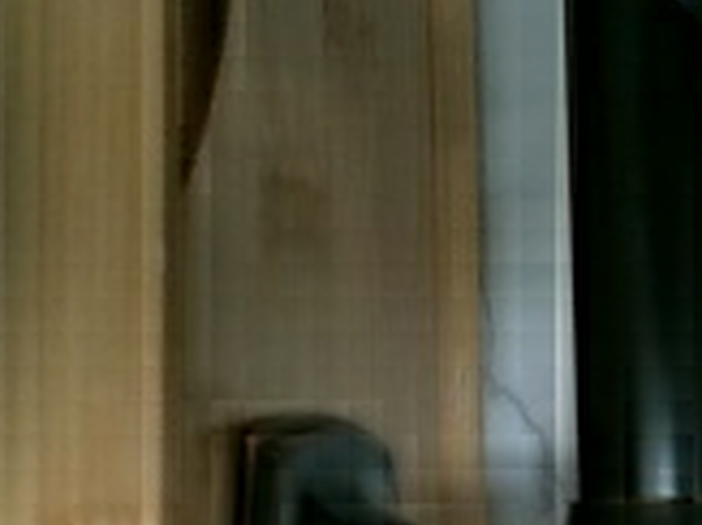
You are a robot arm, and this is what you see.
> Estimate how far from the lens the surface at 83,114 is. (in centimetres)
Around 13.2 cm.
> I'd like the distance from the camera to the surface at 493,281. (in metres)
Around 0.236 m.
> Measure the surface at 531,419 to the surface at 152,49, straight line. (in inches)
Around 4.8 in.
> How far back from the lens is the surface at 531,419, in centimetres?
Around 23.1 cm.
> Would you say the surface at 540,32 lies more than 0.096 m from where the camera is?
Yes.
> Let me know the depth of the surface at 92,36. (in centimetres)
Around 13.3 cm.
